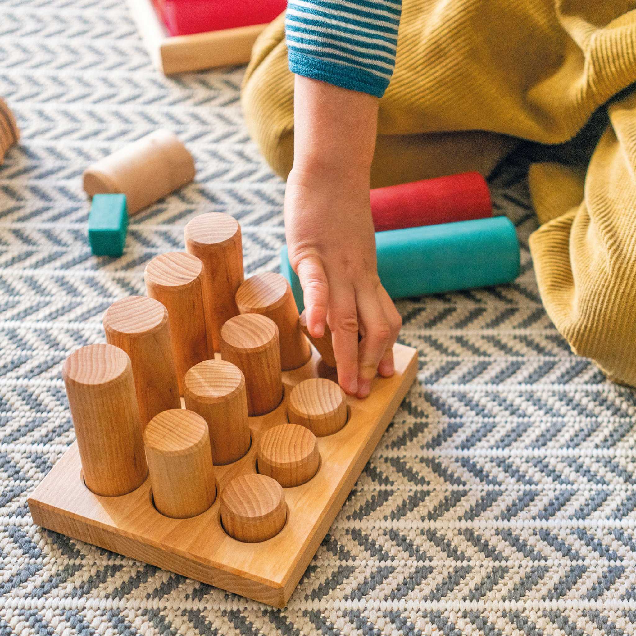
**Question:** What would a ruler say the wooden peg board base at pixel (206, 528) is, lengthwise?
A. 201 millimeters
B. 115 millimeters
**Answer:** A

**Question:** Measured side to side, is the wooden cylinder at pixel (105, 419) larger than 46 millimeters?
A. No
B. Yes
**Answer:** A

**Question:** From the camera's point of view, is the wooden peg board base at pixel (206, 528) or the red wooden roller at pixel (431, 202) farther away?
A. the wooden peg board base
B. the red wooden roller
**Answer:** B

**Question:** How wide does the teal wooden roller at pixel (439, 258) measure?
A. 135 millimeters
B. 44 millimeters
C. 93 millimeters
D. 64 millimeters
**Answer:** B

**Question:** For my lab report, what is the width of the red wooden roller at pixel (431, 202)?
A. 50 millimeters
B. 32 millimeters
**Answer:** B

